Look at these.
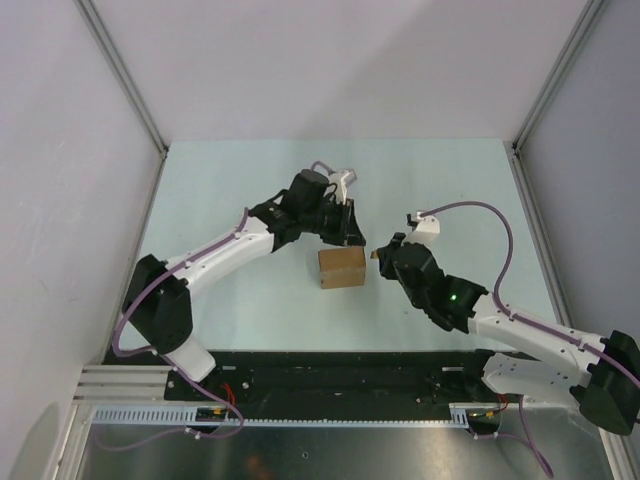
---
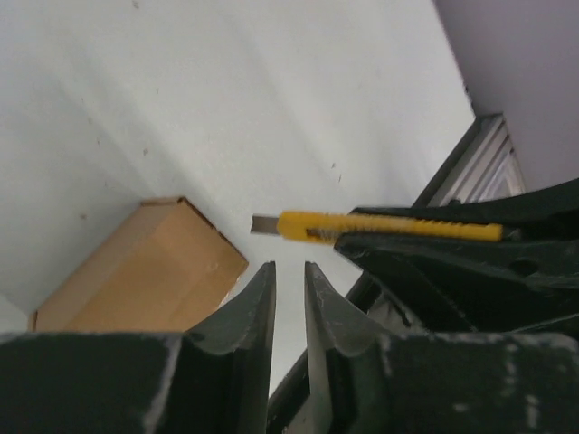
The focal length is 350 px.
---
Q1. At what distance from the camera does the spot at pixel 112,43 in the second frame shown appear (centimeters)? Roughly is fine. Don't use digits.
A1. Twenty-seven centimetres.

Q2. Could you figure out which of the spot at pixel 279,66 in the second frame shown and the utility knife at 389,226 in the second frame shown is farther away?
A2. The spot at pixel 279,66 in the second frame shown.

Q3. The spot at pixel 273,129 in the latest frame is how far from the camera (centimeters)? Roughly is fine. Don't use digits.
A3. Thirty-five centimetres.

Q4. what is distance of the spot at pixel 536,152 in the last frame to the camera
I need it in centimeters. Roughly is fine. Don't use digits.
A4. Sixty-three centimetres.

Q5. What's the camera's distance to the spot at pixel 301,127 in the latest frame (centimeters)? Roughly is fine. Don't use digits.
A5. Thirty-seven centimetres.

